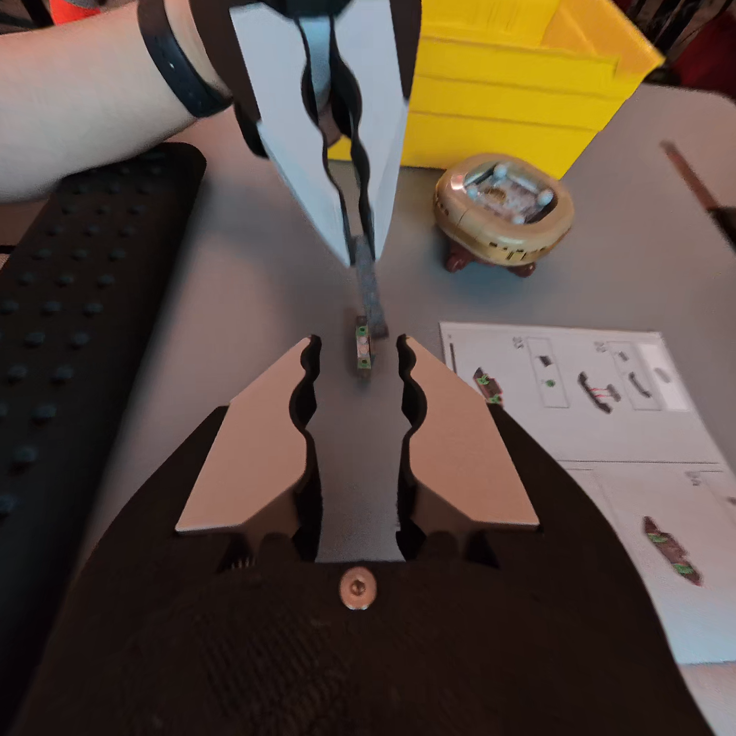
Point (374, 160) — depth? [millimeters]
134 mm

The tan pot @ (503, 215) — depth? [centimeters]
23.0 cm

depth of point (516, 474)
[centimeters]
7.3 cm

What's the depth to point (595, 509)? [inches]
2.6 in

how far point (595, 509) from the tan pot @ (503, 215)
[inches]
8.6 in

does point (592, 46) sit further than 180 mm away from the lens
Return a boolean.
true

